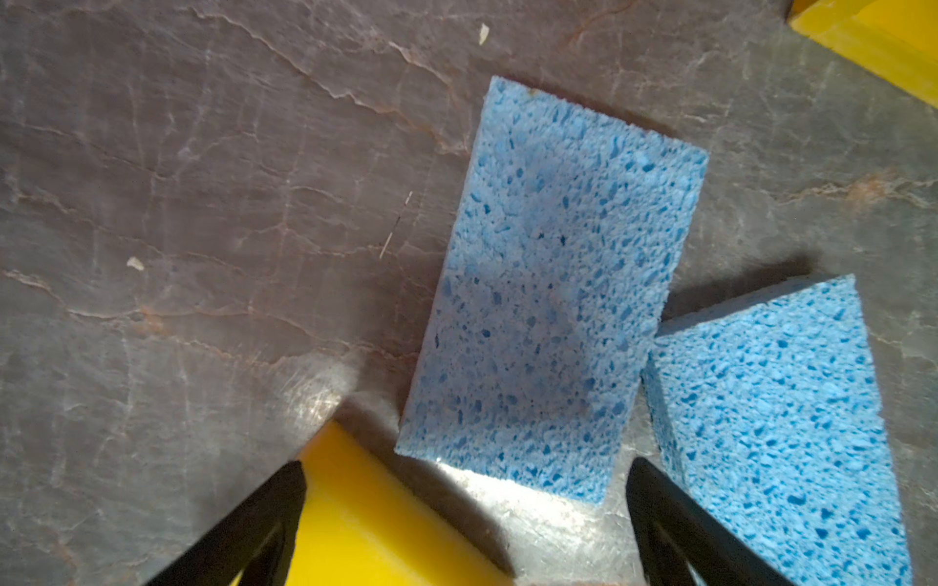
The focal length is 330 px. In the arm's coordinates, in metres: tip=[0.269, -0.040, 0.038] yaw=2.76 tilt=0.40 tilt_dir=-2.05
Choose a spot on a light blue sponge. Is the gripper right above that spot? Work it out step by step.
Light blue sponge: pixel (581, 190)
Where the gripper would land: (459, 443)
Error right in the picture ≈ 0.041 m
Error up in the picture ≈ 0.081 m
Picture right, in the arm's axes = (cos(yaw), sin(yaw)) = (cos(2.76), sin(2.76)) = (-0.928, 0.372)
Picture up, in the arm's axes = (-sin(yaw), cos(yaw)) = (-0.372, -0.928)
Move = error right × picture right + error up × picture up = 0.041 × (-0.928, 0.372) + 0.081 × (-0.372, -0.928) = (-0.068, -0.060) m
Target = tip + move = (0.269, -0.040) + (-0.068, -0.060) = (0.201, -0.100) m
Distance to move = √((-0.068)² + (-0.060)²) = 0.091 m
Lined up (within 0.02 m)? 0.091 ≥ 0.02, so no
